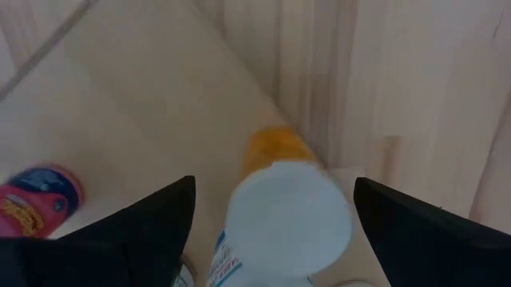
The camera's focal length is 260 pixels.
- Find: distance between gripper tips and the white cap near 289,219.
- ~0.9 inches
